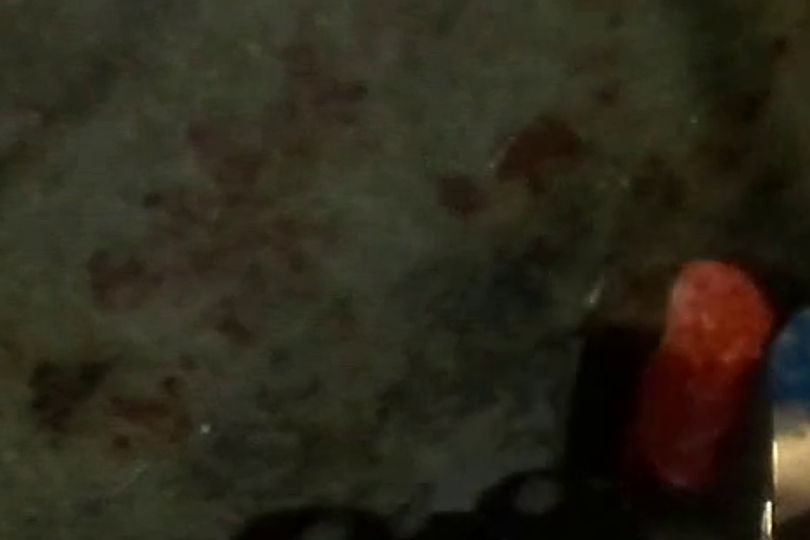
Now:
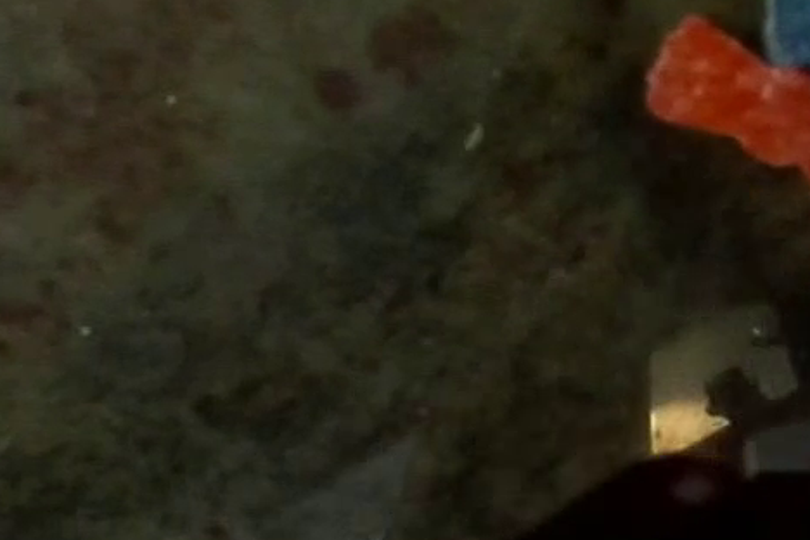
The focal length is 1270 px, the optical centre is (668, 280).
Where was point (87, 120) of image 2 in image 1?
[212, 221]
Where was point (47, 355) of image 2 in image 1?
[168, 451]
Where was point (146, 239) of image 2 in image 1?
[267, 340]
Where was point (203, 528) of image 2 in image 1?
out of view
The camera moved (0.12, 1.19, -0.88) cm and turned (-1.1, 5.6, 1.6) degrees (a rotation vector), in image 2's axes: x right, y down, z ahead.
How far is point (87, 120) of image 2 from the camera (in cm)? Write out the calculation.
Same point in image 1: (212, 221)
Lens distortion: small
With the camera's turn undone = (212, 221) rotated by (1.1, -5.6, -1.6) degrees = (64, 209)
Shift in y = 209 - 120 = 89 px
Pixels from centre = 209 - 280 = -71 px
Depth = (focal length · move down - pixels from centre · move ahead) / shift = (1270 · 1.19 - (-71) · (-0.88)) / 89 = (1511.3 - 62.48) / 89 = 1448.82 / 89 = 16.3 cm
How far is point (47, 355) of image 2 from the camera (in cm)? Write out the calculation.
Same point in image 1: (168, 451)
Lens distortion: small
With the camera's turn undone = (168, 451) rotated by (1.1, -5.6, -1.6) degrees = (25, 450)
Shift in y = 450 - 355 = 95 px
Pixels from centre = 450 - 280 = 170 px
Depth = (focal length · move down - pixels from centre · move ahead) / shift = (1270 · 1.19 - 170 · (-0.88)) / 95 = (1511.3 - (-149.6)) / 95 = 1660.9 / 95 = 17.5 cm
